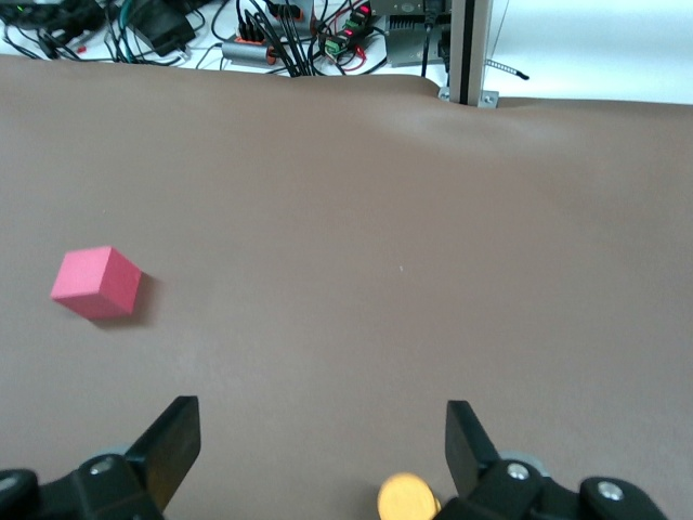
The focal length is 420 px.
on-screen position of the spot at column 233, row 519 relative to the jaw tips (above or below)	below
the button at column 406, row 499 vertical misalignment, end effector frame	11 cm down
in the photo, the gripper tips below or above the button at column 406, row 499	above
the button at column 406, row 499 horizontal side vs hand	right
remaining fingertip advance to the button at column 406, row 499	11 cm
